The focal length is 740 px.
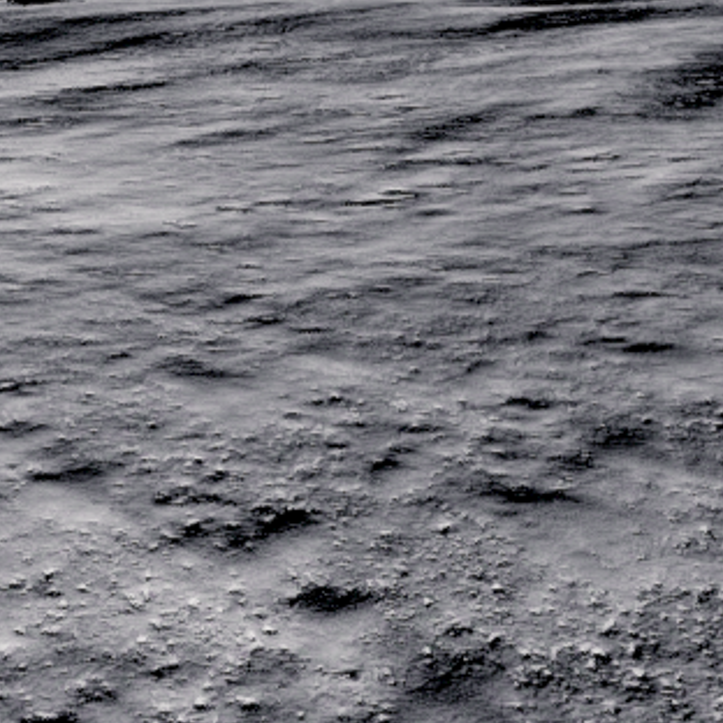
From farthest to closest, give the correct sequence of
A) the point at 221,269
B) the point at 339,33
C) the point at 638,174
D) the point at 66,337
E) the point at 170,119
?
the point at 339,33 > the point at 170,119 > the point at 638,174 > the point at 221,269 > the point at 66,337

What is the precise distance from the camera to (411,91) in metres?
32.2

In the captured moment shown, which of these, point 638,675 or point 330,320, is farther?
point 330,320

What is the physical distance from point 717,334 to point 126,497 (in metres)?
8.42

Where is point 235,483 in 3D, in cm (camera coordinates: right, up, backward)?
(-129, -122, -727)

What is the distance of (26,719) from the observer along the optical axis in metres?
4.55

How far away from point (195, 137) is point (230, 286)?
615 inches

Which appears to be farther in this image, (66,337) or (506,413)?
(66,337)

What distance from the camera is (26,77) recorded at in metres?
46.5

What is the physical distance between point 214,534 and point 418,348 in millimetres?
4690

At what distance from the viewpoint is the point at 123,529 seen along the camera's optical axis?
648 cm

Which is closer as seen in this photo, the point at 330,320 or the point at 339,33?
the point at 330,320

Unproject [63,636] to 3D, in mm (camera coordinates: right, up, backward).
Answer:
(-2223, -2044, -5214)

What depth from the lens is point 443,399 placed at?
360 inches

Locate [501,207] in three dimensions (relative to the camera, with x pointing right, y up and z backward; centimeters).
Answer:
(298, 335, -1692)

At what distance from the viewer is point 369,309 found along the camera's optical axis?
1157 cm

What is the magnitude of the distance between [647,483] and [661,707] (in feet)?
9.30

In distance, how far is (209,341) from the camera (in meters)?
10.3

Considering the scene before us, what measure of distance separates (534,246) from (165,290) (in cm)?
697

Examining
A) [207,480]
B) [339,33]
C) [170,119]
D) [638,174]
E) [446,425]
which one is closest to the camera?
[207,480]

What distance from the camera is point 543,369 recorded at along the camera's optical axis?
994 cm

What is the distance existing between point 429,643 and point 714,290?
9.08 meters

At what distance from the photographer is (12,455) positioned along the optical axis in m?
7.37
